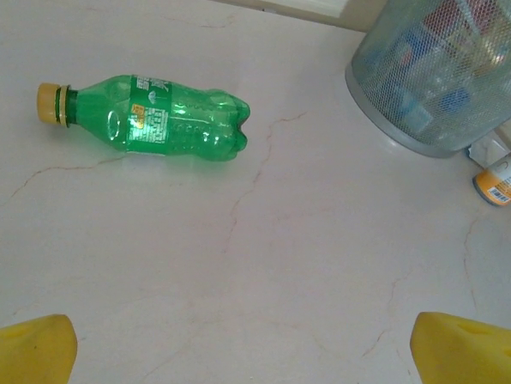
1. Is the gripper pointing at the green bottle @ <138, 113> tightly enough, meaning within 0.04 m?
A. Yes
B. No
B
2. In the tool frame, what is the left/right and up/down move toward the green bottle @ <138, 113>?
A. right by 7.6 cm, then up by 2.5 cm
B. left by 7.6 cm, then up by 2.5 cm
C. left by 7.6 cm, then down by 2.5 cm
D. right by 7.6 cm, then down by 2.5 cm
B
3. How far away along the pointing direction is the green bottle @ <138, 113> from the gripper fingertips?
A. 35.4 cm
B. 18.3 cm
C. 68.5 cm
B
